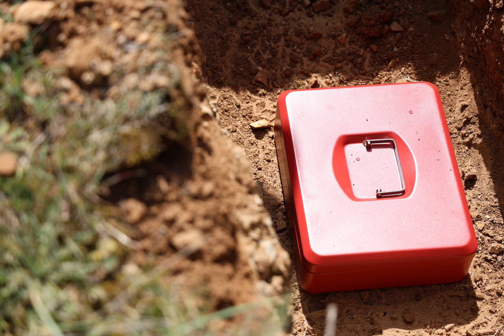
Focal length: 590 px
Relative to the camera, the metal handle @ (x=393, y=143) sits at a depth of 72.3 cm.
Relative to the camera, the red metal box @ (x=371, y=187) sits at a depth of 71.3 cm.
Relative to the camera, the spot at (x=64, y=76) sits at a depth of 52.0 cm.
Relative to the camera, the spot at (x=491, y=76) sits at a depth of 82.2 cm.
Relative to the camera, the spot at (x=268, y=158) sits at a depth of 83.3 cm.
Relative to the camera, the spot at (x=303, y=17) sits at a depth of 90.7 cm.
